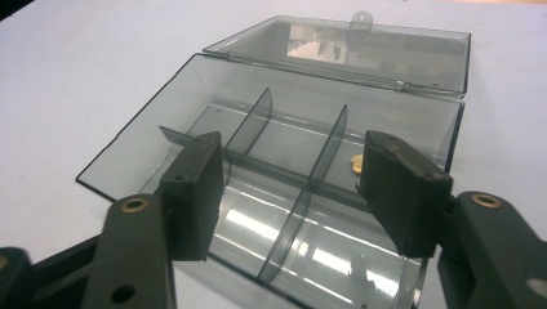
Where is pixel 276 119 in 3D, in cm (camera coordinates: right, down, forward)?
(0.3, -2.7, 21.5)

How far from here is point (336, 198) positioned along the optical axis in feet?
0.54

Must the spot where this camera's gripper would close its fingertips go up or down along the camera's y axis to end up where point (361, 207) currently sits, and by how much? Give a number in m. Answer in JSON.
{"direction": "down", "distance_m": 0.024}

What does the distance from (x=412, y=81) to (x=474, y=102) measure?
4.4cm

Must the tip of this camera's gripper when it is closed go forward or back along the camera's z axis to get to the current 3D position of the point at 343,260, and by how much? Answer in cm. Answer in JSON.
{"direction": "forward", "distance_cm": 3.7}

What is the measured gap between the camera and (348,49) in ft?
0.82

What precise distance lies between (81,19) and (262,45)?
31.0cm

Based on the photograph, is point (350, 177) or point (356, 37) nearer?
point (350, 177)

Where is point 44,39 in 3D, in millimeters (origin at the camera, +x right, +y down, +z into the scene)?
(-322, -162, 392)

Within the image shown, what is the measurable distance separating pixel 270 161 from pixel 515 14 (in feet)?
0.82

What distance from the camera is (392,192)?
81 millimetres

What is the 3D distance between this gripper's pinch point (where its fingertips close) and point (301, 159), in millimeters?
80

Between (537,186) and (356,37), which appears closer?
(537,186)

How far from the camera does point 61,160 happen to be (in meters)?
0.24

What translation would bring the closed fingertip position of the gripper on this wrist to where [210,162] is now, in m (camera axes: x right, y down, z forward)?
(-0.027, -0.004, -0.029)

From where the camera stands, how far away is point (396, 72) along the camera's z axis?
225 mm

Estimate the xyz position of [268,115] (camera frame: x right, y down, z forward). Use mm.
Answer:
(-3, -30, 214)

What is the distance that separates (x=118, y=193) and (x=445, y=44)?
0.28 metres

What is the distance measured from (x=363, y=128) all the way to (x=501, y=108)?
3.71 inches

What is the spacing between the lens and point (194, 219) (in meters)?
0.07

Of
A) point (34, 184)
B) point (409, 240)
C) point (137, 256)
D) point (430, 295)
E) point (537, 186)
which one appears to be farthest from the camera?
point (34, 184)

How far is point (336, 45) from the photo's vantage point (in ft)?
0.84

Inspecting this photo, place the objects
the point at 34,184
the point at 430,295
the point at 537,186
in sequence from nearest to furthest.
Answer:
the point at 430,295, the point at 537,186, the point at 34,184

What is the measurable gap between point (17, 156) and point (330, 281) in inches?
11.40

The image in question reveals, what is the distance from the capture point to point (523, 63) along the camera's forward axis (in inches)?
8.22

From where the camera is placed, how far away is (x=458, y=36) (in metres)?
0.24
